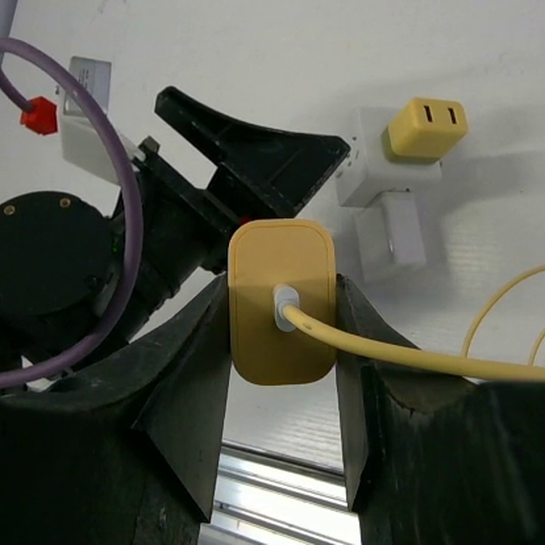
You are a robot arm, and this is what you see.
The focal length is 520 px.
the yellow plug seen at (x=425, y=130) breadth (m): 0.051
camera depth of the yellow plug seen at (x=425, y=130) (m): 0.324
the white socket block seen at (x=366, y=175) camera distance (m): 0.359
